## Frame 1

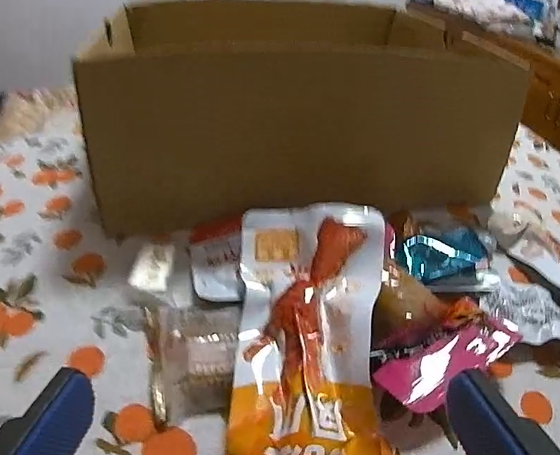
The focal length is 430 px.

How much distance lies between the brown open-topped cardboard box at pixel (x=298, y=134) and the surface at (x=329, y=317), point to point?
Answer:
roughly 0.122 m
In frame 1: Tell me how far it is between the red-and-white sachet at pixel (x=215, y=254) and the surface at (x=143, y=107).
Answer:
roughly 0.100 m
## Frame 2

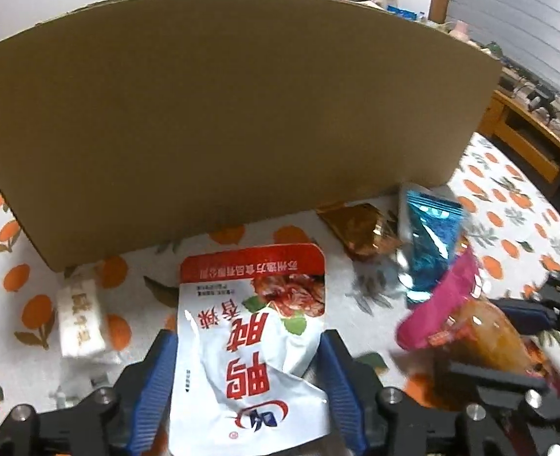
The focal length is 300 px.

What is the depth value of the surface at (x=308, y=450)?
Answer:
roughly 0.094 m
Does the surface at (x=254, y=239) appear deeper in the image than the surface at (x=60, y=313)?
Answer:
yes
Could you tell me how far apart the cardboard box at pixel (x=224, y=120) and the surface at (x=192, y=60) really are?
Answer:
roughly 0.030 m
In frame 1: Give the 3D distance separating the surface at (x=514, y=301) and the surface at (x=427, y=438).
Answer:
roughly 0.098 m
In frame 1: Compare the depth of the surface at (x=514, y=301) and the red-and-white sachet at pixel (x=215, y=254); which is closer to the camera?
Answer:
the surface at (x=514, y=301)
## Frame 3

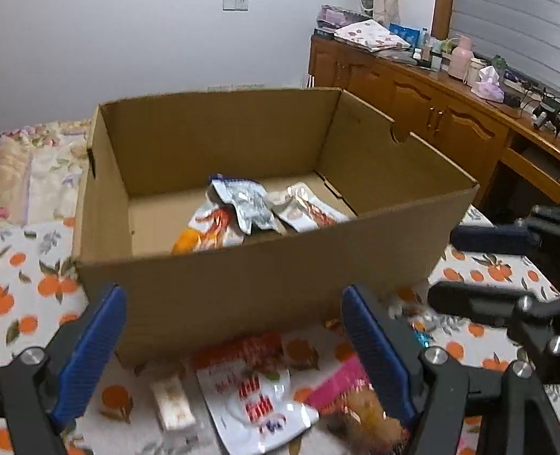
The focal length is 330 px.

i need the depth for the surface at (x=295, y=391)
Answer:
roughly 0.229 m
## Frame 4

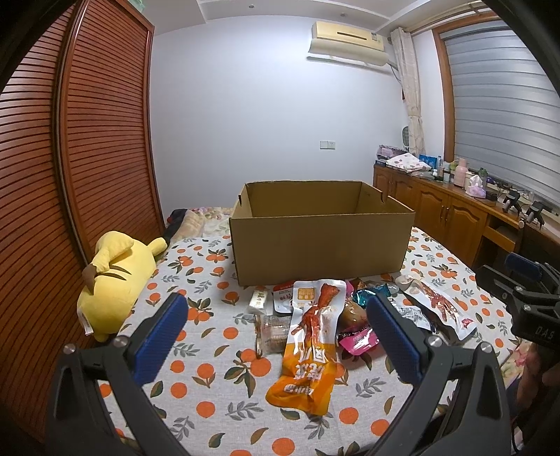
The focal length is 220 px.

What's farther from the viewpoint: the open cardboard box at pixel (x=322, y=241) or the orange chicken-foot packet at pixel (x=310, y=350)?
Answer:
the open cardboard box
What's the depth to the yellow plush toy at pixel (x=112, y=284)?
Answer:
roughly 0.406 m
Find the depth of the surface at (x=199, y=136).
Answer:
roughly 1.931 m
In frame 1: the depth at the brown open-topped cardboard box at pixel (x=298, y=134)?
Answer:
roughly 0.257 m
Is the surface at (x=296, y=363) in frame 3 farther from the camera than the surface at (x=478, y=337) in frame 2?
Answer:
yes
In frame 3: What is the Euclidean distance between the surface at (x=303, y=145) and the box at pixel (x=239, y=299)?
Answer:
roughly 0.285 m
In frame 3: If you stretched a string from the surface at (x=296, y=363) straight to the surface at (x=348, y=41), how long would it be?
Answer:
roughly 1.918 m
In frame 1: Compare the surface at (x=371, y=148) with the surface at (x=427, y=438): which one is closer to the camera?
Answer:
the surface at (x=427, y=438)
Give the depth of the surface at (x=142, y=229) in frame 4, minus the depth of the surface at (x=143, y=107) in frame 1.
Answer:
0.797 m
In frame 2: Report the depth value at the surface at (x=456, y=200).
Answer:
roughly 0.226 m
